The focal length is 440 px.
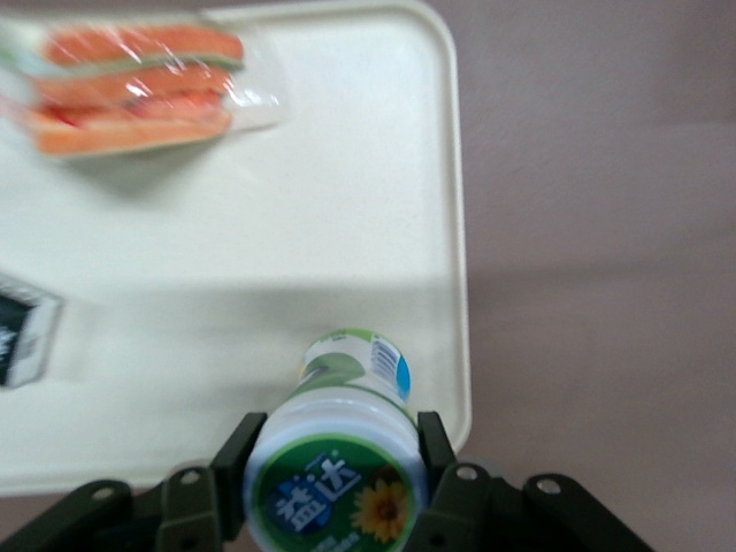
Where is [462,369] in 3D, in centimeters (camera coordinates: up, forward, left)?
(-5.7, 27.2, -5.5)

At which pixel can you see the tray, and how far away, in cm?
(288, 229), 26.3 cm

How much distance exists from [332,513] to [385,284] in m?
0.159

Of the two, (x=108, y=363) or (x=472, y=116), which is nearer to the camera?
(x=472, y=116)

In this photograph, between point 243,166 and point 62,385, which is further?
point 62,385

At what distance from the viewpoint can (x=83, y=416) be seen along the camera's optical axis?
28.3 cm

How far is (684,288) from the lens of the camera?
265 mm

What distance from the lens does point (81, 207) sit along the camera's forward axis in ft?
0.861

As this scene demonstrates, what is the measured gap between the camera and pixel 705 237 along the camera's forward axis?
0.260 m

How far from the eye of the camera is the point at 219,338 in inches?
10.80

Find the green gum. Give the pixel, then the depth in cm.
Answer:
(336, 459), 11.8 cm

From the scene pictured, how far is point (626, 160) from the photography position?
0.254m

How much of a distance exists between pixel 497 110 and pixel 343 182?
0.097 m

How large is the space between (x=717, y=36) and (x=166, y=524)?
0.331m

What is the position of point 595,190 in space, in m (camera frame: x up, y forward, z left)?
(0.050, 0.257, -0.130)

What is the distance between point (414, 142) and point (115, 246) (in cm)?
18.9

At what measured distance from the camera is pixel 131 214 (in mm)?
263

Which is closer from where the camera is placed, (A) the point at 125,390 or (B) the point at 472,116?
(B) the point at 472,116

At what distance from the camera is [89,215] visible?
0.863 feet
